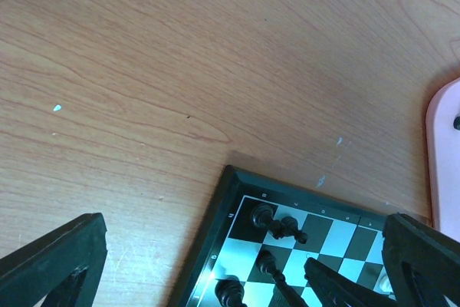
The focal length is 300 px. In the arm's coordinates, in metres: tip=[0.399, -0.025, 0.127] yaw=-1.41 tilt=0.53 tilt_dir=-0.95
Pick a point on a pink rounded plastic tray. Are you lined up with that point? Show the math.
Pink rounded plastic tray: pixel (458, 153)
Going straight down, the gripper lands at: (164, 146)
Error right in the picture ≈ 0.338 m
Error up in the picture ≈ -0.053 m
Picture right, in the arm's axes = (cos(yaw), sin(yaw)) = (cos(-1.41), sin(-1.41)) = (0.160, -0.987)
Picture up, in the arm's axes = (-sin(yaw), cos(yaw)) = (0.987, 0.160)
Move = error right · picture right + error up · picture up = 0.338 · (0.160, -0.987) + (-0.053) · (0.987, 0.160) = (0.002, -0.342) m
Target = tip + move = (0.399, -0.025) + (0.002, -0.342) = (0.401, -0.367) m
Distance to move = √(0.002² + (-0.342)²) = 0.342 m
Lined up (within 0.02 m)? 0.342 ≥ 0.02, so no
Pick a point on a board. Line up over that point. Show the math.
Board: pixel (345, 232)
Going straight down, the gripper lands at: (164, 146)
Error right in the picture ≈ 0.151 m
Error up in the picture ≈ -0.096 m
Picture right, in the arm's axes = (cos(yaw), sin(yaw)) = (cos(-1.41), sin(-1.41)) = (0.160, -0.987)
Picture up, in the arm's axes = (-sin(yaw), cos(yaw)) = (0.987, 0.160)
Move = error right · picture right + error up · picture up = 0.151 · (0.160, -0.987) + (-0.096) · (0.987, 0.160) = (-0.071, -0.164) m
Target = tip + move = (0.399, -0.025) + (-0.071, -0.164) = (0.328, -0.189) m
Distance to move = √((-0.071)² + (-0.164)²) = 0.179 m
Lined up already (within 0.02 m)? 0.179 ≥ 0.02, so no
